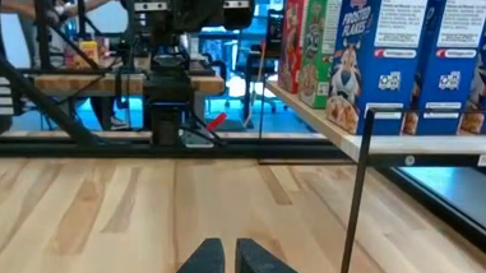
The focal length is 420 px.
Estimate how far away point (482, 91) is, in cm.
35.3
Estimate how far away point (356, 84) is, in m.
0.346
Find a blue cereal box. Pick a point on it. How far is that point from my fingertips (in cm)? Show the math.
Where the fingertips would meet: pixel (236, 259), depth ≈ 10.9 cm
Blue cereal box: pixel (383, 13), depth ≈ 31.5 cm
Forward = object depth - fingertip depth = 31.5 - 10.9 = 20.6 cm
Right of the fingertips ≈ 13.2 cm
Down from the fingertips ≈ -15.3 cm
Straight-line distance = √(forward² + right² + down²) = √(20.6² + 13.2² + (-15.3)²) = 28.9 cm
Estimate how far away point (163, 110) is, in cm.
71.5
